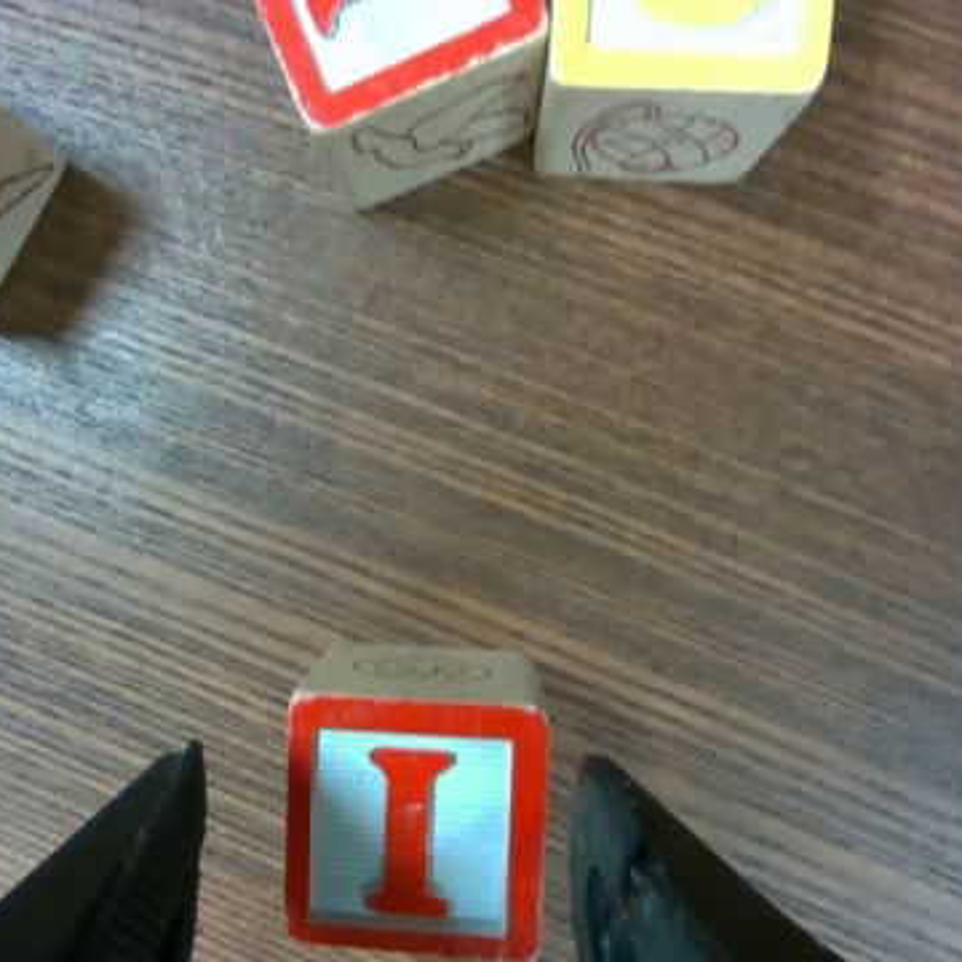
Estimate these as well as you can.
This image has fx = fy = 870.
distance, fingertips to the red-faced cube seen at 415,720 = 0.4 in
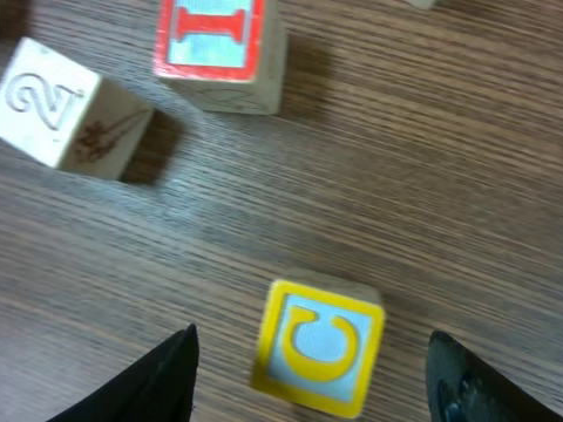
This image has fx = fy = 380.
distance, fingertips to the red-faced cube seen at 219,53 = 3.2 in
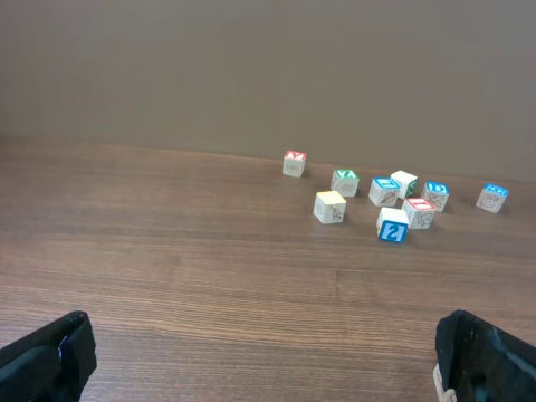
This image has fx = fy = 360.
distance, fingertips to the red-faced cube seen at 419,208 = 16.2 in
